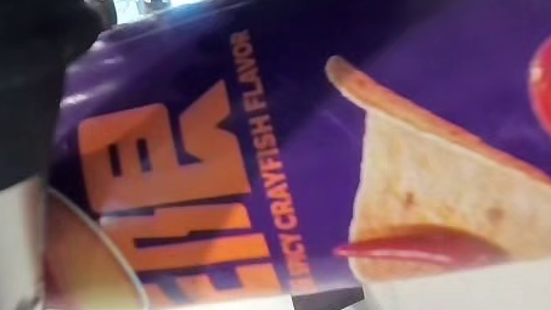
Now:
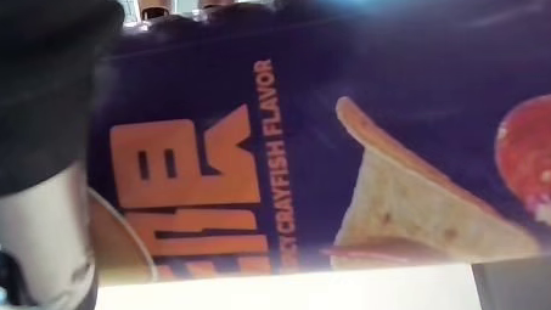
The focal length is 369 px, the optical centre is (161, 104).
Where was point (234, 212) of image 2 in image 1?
moved
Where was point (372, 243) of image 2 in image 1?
moved
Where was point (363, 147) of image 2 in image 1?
moved
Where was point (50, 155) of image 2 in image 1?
on the gripper
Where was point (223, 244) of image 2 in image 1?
moved
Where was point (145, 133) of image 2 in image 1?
moved
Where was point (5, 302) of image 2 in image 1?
on the gripper
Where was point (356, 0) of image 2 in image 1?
moved
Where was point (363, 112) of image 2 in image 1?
moved
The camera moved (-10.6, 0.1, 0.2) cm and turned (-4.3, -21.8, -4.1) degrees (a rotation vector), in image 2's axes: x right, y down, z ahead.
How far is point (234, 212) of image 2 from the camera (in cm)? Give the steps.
In image 1: it moved, so can't triangulate
Depth ≈ 8.7 cm
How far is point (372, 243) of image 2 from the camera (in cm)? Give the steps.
In image 1: it moved, so can't triangulate
Depth ≈ 8.7 cm
